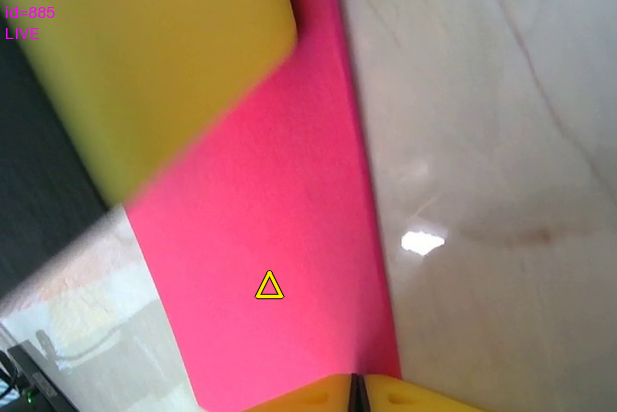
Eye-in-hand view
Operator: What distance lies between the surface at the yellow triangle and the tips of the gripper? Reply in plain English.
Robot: That's about 32mm.
